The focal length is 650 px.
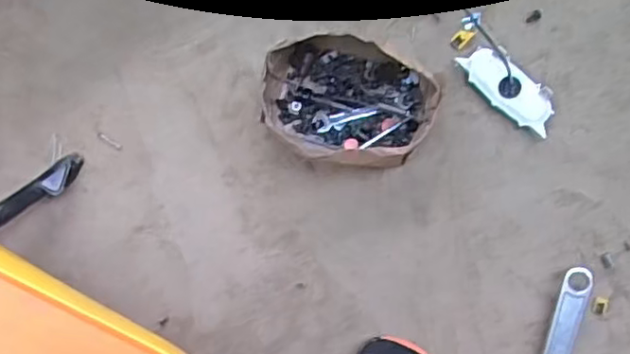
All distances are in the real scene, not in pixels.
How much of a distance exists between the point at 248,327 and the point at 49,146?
0.37 meters

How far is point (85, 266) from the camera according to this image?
2.892 ft

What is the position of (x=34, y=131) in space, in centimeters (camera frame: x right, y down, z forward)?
(-38.4, -6.3, 88.7)

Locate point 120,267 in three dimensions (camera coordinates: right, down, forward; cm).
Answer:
(-26.5, 12.3, 88.3)

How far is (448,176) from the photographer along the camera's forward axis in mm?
842

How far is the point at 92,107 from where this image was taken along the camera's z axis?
2.900 feet

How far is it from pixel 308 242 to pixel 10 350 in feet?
1.22

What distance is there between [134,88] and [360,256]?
14.87 inches

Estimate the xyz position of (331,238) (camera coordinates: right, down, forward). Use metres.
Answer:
(0.022, 0.081, 0.858)

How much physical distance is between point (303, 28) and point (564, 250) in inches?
17.33

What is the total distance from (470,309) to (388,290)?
110 millimetres

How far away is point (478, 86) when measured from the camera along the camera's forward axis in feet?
2.70

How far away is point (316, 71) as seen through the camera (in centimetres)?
84.4

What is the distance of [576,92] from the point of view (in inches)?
32.32

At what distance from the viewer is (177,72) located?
86.8 cm

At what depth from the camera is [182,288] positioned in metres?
0.88

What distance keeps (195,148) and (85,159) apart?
0.15m

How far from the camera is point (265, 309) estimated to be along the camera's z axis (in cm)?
87.1
